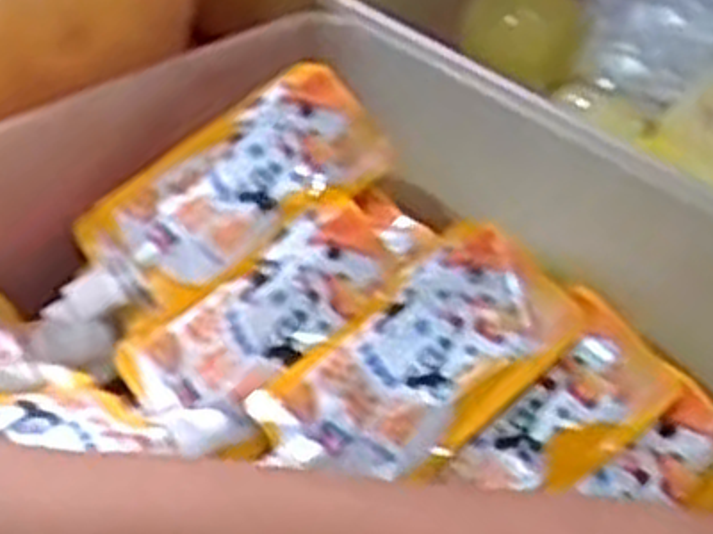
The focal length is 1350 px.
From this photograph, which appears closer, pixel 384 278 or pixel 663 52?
pixel 384 278

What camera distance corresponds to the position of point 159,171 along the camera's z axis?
52.2cm

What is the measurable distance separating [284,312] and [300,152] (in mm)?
66

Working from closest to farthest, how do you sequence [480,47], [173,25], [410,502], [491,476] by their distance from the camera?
[410,502], [491,476], [173,25], [480,47]

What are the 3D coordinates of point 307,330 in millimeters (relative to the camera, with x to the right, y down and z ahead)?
(-17, 22, 462)

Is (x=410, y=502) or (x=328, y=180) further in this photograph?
(x=328, y=180)

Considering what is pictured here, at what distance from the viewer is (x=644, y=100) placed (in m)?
0.672

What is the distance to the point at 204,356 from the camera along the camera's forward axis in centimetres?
47.0

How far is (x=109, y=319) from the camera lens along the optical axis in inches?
19.93

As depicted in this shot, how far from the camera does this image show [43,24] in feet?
1.650

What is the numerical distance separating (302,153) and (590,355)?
131 mm

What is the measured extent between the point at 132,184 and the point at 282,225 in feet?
0.240

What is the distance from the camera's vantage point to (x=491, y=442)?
432 mm

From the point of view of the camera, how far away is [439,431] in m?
0.434

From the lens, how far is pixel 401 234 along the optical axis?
1.612 ft

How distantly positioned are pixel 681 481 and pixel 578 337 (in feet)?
0.177

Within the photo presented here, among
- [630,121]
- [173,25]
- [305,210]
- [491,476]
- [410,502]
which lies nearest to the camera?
[410,502]

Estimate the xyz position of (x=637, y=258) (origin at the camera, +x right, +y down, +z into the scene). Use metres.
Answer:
(0.104, -0.003, 0.511)

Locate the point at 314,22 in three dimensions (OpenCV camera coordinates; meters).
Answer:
(-0.017, -0.100, 0.551)

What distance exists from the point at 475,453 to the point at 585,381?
0.137ft

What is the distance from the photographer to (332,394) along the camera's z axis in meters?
0.442

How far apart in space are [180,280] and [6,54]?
108 millimetres

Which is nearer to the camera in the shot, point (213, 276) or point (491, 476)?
point (491, 476)
